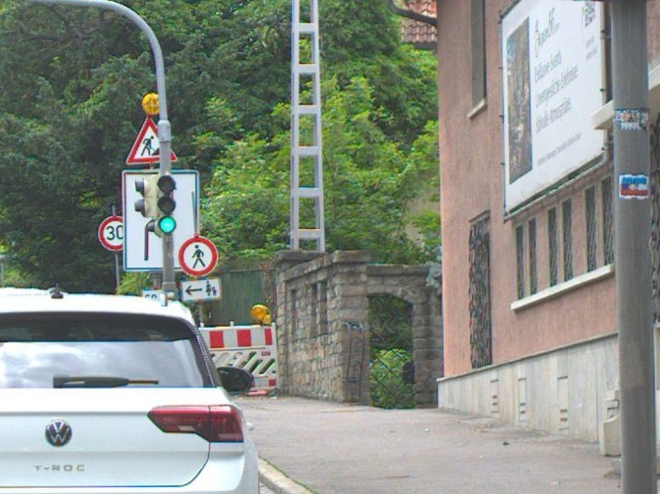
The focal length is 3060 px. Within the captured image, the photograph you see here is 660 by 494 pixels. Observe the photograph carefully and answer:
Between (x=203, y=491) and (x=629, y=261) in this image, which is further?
(x=629, y=261)

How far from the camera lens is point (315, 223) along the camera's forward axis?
4998cm

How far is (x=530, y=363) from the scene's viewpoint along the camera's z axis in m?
32.7

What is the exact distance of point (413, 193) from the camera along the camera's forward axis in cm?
5091

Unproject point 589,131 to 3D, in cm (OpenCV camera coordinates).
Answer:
(246, -108, 2920)

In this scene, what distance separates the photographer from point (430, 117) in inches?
2254

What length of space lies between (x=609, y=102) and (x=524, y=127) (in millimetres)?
5759

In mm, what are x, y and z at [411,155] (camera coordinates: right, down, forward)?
(1390, -1547, 52416)

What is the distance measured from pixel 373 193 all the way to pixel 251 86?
413 centimetres

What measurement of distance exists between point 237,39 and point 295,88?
54.0 inches

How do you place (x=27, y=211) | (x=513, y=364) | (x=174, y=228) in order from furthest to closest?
(x=27, y=211)
(x=174, y=228)
(x=513, y=364)

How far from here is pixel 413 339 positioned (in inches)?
1919

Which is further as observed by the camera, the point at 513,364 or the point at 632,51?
the point at 513,364

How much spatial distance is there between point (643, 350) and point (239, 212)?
2383cm

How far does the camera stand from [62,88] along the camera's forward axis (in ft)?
184

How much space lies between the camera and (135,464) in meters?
12.4

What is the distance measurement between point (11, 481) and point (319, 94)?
32.6 meters

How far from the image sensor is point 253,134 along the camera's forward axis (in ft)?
180

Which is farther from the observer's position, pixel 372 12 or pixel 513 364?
pixel 372 12

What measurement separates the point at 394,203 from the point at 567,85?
19.6 metres

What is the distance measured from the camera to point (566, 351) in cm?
3046

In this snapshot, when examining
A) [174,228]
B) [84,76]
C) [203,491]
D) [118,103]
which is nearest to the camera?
[203,491]

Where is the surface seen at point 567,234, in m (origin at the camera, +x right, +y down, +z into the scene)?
(2.37, -0.13, 30.72)
